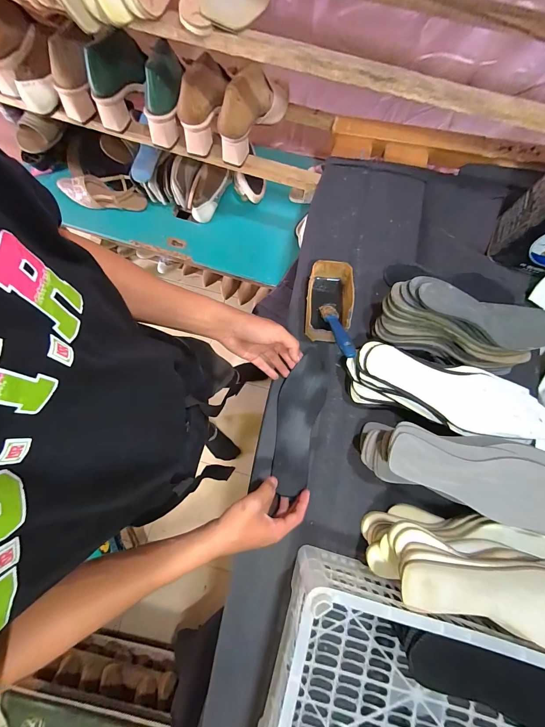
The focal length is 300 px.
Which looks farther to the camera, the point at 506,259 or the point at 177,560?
the point at 506,259

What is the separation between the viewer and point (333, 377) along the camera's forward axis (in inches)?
21.31

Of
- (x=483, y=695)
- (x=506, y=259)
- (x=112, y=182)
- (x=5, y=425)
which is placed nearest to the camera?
(x=5, y=425)

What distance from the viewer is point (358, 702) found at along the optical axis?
43.2 centimetres

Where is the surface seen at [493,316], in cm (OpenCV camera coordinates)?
(34.1, -7.0, 46.5)

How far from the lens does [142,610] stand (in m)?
1.211

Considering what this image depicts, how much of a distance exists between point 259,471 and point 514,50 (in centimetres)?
109.2

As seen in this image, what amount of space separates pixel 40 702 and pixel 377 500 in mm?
882

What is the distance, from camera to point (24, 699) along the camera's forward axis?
643mm

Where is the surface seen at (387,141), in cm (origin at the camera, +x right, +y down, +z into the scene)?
(23.9, -45.7, 63.4)

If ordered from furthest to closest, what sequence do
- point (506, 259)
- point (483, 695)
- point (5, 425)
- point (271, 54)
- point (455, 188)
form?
point (455, 188)
point (506, 259)
point (271, 54)
point (483, 695)
point (5, 425)

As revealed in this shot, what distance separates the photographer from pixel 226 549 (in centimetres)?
37.1

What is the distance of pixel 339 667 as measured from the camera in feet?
1.451

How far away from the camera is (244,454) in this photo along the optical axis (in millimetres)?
1323

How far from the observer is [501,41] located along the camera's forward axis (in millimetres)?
703

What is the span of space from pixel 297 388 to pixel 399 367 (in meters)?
0.172

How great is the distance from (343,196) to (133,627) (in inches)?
65.27

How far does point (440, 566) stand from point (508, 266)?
1.723 ft

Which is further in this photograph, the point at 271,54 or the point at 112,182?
the point at 112,182

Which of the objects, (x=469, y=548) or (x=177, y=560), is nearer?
(x=177, y=560)

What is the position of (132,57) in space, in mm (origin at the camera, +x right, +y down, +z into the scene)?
(-278, -607, 615)

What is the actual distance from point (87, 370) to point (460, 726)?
2.313ft

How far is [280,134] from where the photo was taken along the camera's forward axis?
97.4cm
